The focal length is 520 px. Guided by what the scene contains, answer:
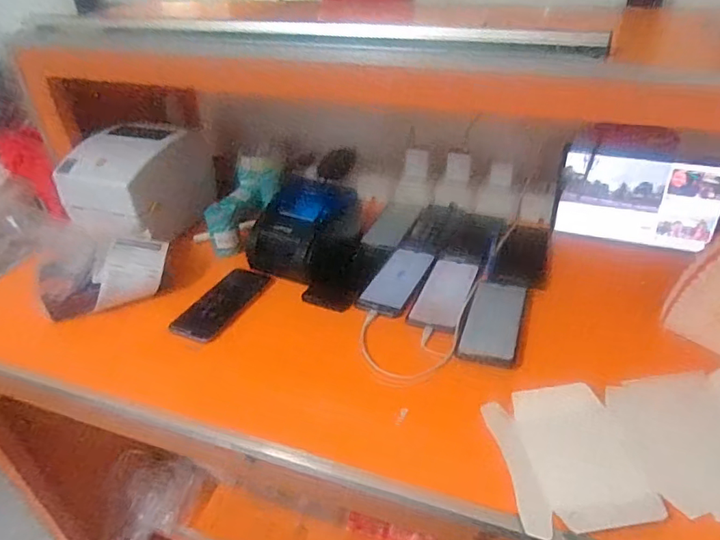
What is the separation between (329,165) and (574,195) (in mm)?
458

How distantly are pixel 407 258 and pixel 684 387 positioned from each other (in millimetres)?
420

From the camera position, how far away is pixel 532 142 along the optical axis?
2.932 ft

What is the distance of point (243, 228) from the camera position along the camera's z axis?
895 millimetres

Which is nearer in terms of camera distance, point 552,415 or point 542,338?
point 552,415

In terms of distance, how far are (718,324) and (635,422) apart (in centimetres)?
15.5

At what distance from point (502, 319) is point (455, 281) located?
12.0 cm

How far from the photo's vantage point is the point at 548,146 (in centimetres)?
88.5

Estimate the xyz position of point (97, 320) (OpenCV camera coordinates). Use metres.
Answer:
(-0.400, 0.078, 0.817)

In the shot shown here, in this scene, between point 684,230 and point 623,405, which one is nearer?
point 623,405

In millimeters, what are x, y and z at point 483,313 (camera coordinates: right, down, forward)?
(170, 60, 712)

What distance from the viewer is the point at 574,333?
776 millimetres

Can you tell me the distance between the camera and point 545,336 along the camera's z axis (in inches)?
31.10

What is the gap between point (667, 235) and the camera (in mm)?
810

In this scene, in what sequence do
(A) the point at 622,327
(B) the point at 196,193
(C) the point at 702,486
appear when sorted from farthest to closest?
(B) the point at 196,193, (A) the point at 622,327, (C) the point at 702,486

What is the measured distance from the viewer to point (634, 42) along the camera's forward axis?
2.632 ft

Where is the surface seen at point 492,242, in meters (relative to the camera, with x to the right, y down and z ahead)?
(0.214, -0.045, 0.836)

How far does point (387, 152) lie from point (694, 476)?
2.316 feet

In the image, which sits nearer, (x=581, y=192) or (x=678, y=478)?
(x=678, y=478)

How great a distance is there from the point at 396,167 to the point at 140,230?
0.461 meters

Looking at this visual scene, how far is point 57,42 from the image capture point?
85.0 cm

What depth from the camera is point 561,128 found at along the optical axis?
2.920 ft

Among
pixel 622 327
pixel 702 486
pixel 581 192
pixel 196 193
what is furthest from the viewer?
pixel 196 193
